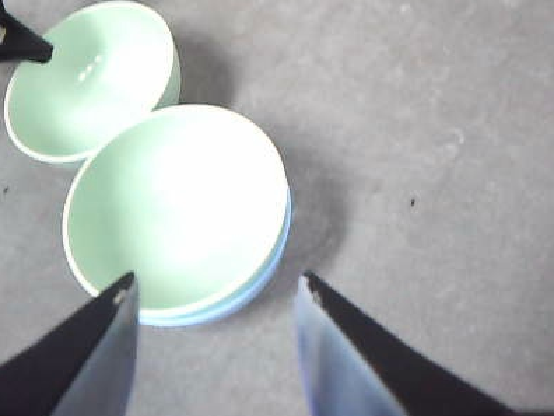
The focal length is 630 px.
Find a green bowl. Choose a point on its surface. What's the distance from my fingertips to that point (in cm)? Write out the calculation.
Where the fingertips would meet: at (218, 287), depth ≈ 13.4 cm
Green bowl: at (114, 69), depth ≈ 50.0 cm
Forward = object depth - fingertip depth = 50.0 - 13.4 = 36.6 cm
Right of the fingertips ≈ -8.4 cm
Down from the fingertips ≈ -10.3 cm
Straight-line distance = √(forward² + right² + down²) = √(36.6² + (-8.4)² + (-10.3)²) = 38.9 cm
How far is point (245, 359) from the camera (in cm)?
37.9
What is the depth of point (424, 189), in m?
0.405
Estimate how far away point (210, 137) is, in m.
0.407
